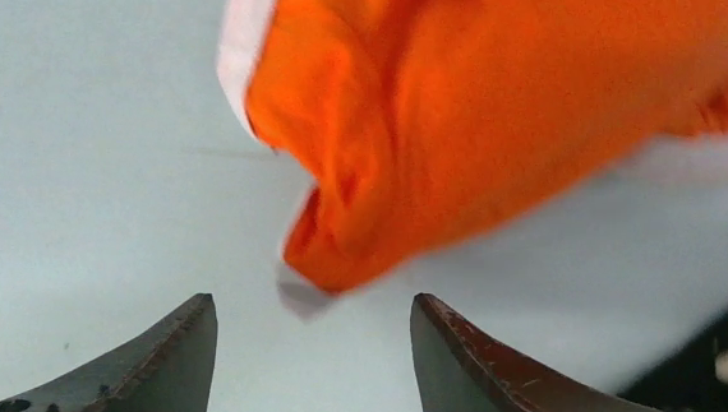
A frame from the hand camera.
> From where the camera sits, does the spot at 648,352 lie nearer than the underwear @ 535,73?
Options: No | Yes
No
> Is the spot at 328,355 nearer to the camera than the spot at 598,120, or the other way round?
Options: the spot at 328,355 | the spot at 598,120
the spot at 598,120
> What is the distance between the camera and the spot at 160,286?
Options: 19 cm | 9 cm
19 cm
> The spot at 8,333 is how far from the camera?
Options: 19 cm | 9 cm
19 cm
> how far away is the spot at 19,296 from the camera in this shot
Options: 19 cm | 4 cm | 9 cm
19 cm
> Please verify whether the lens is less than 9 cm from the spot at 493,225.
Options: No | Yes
No
